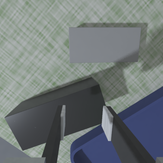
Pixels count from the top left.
The surface at [122, 11] lies at roughly 0.180 m from the camera.
The tray near [146, 126] lies at roughly 0.226 m from the camera.
The surface at [91, 3] lies at roughly 0.173 m from the camera.
The block near [43, 109] lies at roughly 0.144 m from the camera.
The surface at [159, 53] lies at roughly 0.201 m from the camera.
